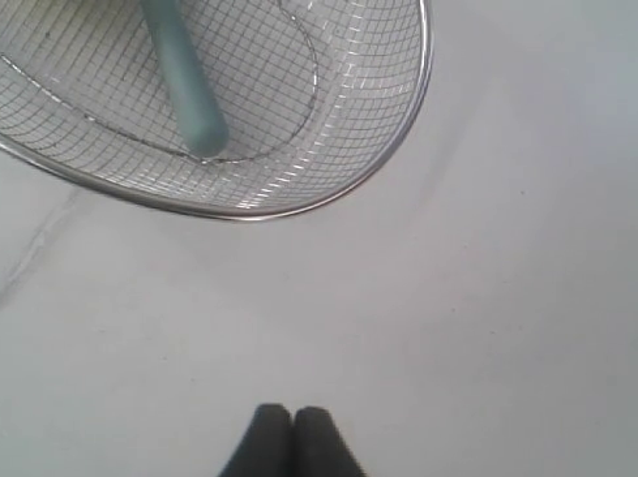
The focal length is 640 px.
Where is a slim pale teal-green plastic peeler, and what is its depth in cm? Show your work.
Location: (202, 124)
Edge pixels: (166, 82), (202, 68)
Size in pixels = sqrt((202 - 166)**2 + (82 - 68)**2) = 39 px
True size ~ 2.0 cm
Depth = focal length * true size / size in pixels = 640 * 2.0 / 39 = 32.8 cm
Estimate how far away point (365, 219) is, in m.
0.38
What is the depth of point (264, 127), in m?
0.37
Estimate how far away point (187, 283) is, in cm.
35.3
